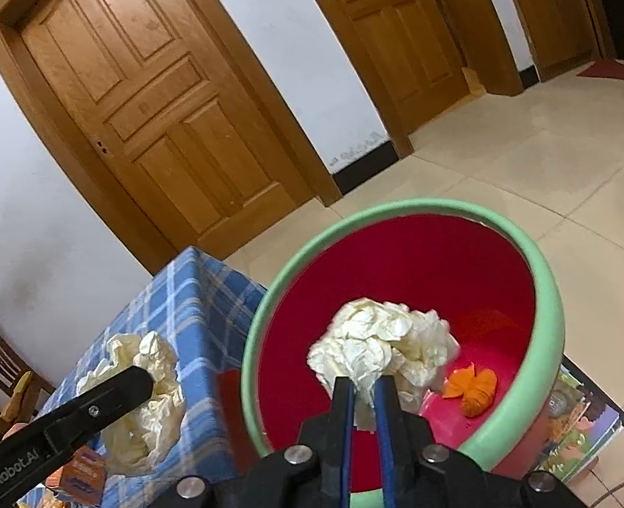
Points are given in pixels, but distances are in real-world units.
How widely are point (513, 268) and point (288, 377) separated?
214 millimetres

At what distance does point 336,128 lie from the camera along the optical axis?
5.140 ft

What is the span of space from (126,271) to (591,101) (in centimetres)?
251.3

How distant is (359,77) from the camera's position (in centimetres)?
148.6

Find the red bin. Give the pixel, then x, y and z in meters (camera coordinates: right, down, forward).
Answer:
(546,324), at (0.113, 0.032, 0.139)

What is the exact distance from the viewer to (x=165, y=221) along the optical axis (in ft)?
5.746

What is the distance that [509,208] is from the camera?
1.026 meters

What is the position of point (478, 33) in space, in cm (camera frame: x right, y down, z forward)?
(94.0, -138.7, 165.1)

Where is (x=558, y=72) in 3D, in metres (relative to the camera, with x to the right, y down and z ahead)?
(1.554, -1.289, 1.676)

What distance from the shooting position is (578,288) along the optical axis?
670 millimetres

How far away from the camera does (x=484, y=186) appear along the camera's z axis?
3.905 ft

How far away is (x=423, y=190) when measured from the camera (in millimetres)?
1385

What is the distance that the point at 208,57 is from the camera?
146.4 cm

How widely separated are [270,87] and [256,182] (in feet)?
1.773

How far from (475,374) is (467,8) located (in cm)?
213.0

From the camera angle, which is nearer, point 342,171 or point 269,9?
point 269,9

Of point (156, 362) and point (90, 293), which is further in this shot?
point (90, 293)

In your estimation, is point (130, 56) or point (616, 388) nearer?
point (616, 388)
